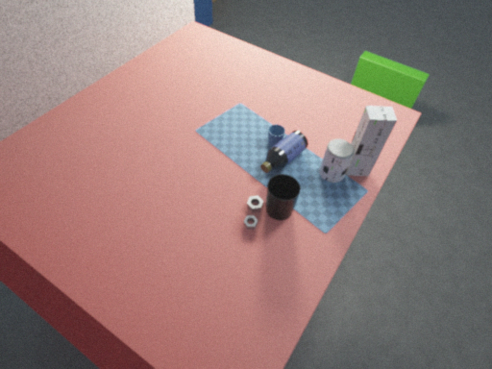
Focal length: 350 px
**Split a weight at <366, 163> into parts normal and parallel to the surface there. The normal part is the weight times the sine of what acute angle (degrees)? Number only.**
0

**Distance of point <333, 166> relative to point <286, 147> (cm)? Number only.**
14.2

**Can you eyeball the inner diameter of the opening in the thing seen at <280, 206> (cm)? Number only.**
7.9

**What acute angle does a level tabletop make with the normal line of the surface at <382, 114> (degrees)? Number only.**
89

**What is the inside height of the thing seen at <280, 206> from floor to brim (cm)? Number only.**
9.3

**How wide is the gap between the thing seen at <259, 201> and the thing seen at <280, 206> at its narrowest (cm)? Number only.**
0.8

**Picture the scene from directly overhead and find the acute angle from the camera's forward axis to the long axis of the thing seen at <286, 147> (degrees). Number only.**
39

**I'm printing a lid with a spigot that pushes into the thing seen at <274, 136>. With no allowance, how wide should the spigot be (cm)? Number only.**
5.0

